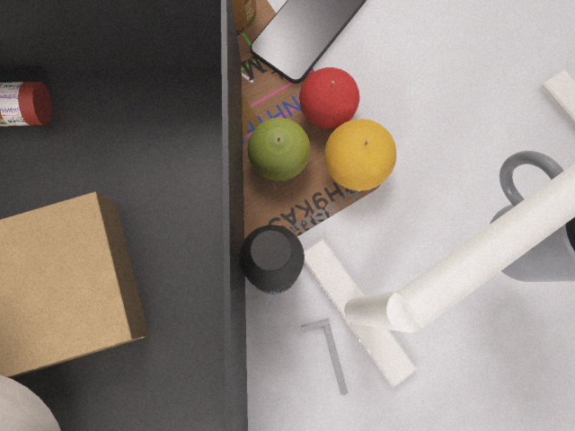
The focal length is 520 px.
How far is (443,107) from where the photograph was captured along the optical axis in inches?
22.61

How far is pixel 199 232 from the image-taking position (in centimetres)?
54.1

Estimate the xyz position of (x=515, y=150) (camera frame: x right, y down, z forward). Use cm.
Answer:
(24.6, -7.0, 56.7)

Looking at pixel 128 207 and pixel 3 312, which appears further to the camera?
pixel 128 207

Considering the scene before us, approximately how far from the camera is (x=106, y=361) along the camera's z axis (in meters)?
0.516

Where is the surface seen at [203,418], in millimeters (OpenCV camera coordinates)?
(-83, 201, 507)

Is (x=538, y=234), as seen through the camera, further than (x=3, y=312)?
No

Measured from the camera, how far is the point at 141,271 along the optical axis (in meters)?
0.533

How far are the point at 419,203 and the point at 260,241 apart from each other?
0.772 feet

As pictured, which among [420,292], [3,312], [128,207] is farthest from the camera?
[128,207]

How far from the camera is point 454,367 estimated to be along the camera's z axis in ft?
1.719

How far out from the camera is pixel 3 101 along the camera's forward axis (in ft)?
1.699

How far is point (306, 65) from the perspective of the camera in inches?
22.51

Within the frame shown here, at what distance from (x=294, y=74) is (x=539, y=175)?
0.285 m

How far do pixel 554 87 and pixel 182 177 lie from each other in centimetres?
41.3

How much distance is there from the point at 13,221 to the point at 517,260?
1.450ft

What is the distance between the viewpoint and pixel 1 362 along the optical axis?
452 millimetres
